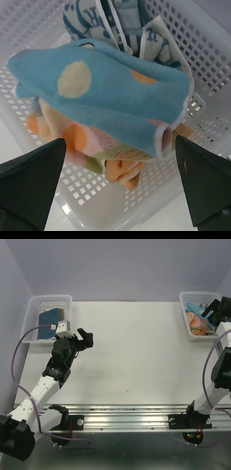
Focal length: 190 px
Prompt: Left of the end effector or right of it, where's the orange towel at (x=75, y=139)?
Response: left

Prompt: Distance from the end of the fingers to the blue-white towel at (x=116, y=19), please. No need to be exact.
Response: 18 cm

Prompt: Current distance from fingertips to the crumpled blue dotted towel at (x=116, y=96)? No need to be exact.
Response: 6 cm

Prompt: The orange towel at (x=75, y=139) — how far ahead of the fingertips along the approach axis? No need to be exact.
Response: 5 cm

